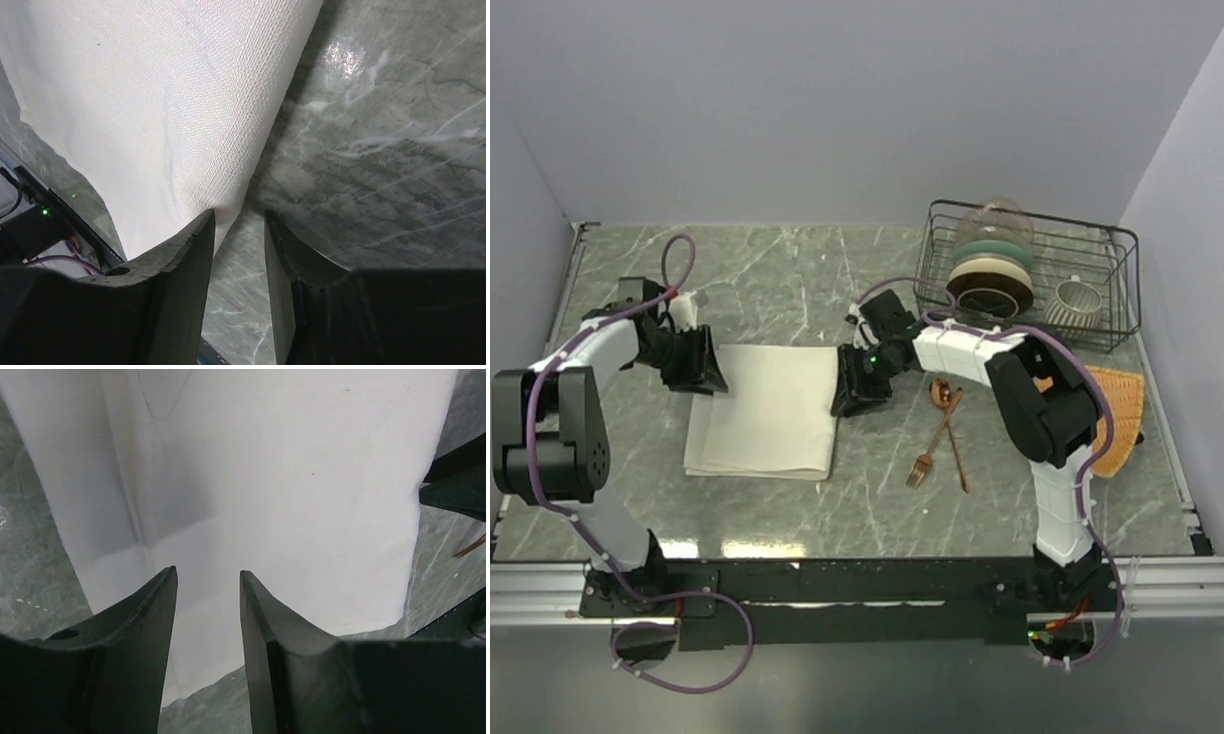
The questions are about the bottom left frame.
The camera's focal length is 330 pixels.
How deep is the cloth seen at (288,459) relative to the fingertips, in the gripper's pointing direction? 0.079 metres
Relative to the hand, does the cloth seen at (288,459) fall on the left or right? Right
